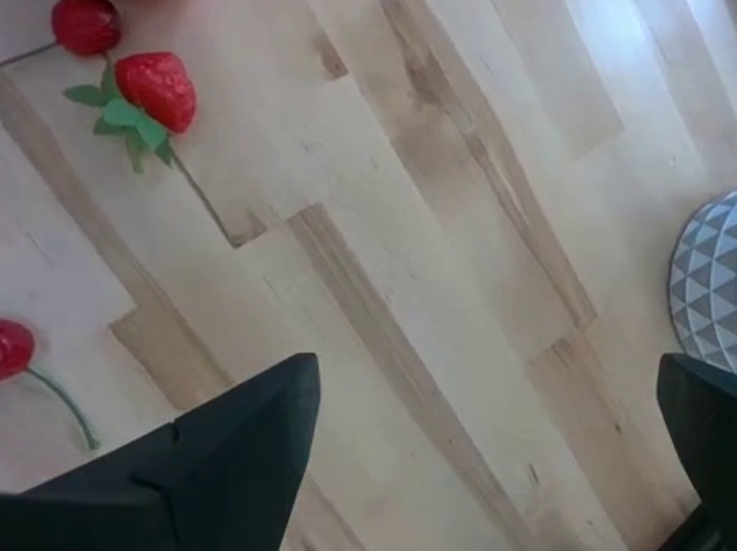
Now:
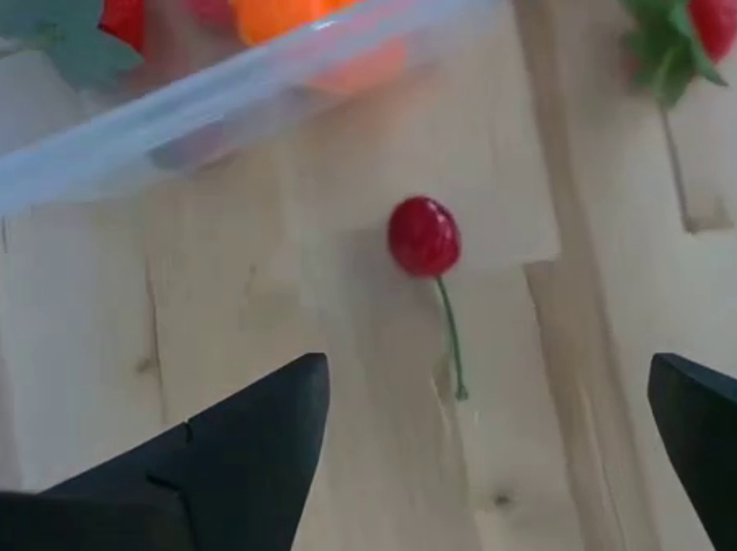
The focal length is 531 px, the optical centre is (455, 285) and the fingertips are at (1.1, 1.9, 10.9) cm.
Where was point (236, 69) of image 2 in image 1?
out of view
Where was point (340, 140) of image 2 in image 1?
out of view
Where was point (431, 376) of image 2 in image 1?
[68, 441]
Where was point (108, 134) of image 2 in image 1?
out of view
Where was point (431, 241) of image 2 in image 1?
out of view
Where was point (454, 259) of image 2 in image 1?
[30, 354]
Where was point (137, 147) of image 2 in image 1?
out of view
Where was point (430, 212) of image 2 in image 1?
out of view
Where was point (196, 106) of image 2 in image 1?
out of view
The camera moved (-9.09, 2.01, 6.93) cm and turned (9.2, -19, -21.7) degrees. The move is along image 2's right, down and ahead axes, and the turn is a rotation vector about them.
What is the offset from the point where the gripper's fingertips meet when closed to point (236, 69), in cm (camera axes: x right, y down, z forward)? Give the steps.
Match in image 1: out of view, so can't triangulate
Depth ≈ 10.4 cm
Right of the camera = (x - centre x) · depth / focal length = (236 - 455) · 10.4 / 531 = -4.3 cm
Down from the camera = (y - centre y) · depth / focal length = (69 - 285) · 10.4 / 531 = -4.2 cm
From the fingertips = (right, down, depth) - fingertips = (-4.3, -4.2, 10.4) - (1.1, 1.9, 10.9) = (-5.4, -6.1, -0.5) cm
Between the fingers? no
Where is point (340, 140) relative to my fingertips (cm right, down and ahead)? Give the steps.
Match in image 1: out of view, so can't triangulate
Depth ≈ 17.3 cm
Right of the camera = (x - centre x) · depth / focal length = (340 - 455) · 17.3 / 531 = -3.7 cm
Down from the camera = (y - centre y) · depth / focal length = (140 - 285) · 17.3 / 531 = -4.7 cm
From the fingertips = (right, down, depth) - fingertips = (-3.7, -4.7, 17.3) - (1.1, 1.9, 10.9) = (-4.8, -6.6, 6.4) cm
Between the fingers? no
